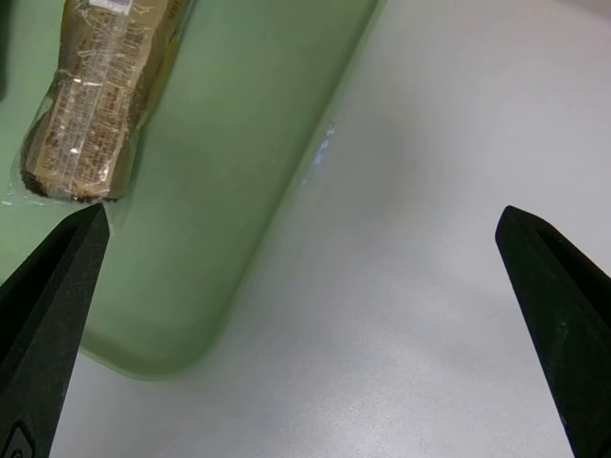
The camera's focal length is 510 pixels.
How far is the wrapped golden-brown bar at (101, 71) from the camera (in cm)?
20.1
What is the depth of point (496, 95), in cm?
22.0
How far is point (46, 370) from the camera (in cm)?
8.3
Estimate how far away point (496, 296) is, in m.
0.221
